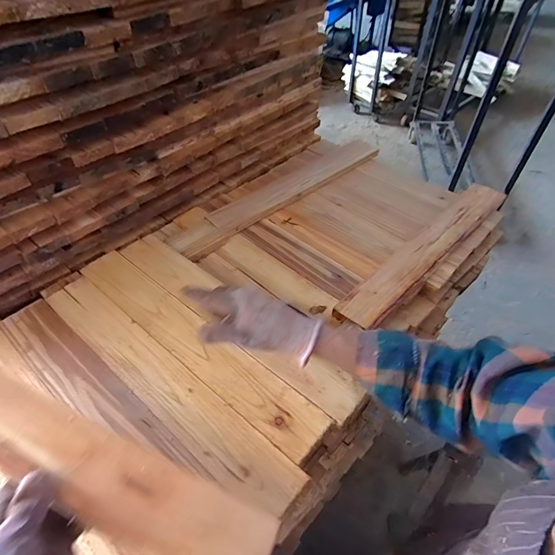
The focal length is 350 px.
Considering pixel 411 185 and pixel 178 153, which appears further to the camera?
pixel 411 185

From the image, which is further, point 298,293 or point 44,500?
point 298,293

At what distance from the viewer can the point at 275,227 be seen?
0.76 meters

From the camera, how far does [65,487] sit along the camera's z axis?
28.6 centimetres

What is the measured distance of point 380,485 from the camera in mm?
1769

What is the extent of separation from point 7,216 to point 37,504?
0.46 meters

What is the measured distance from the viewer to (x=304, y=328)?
396 millimetres

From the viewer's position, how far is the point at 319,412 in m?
0.44

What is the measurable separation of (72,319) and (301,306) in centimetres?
36.7

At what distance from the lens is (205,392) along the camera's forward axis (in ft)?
1.49

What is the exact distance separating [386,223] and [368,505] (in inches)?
63.91

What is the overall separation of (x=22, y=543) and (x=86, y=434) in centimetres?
9.8

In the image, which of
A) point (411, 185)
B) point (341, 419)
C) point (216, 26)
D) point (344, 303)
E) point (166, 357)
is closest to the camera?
point (341, 419)

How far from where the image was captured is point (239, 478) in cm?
38.3

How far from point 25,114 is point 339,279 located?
0.54 meters

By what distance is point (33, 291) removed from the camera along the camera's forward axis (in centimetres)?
60.2

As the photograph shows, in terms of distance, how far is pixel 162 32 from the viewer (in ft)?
1.97

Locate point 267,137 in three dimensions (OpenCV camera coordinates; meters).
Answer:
(-0.027, -0.345, 0.888)

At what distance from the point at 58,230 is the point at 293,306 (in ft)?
1.41

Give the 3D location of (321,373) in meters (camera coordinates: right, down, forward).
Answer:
(0.060, 0.133, 0.484)

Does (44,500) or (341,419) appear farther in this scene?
(341,419)

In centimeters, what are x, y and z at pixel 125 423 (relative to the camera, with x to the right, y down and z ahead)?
(-18.9, 18.2, 41.9)

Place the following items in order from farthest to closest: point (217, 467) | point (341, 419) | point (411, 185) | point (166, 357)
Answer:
1. point (411, 185)
2. point (166, 357)
3. point (341, 419)
4. point (217, 467)
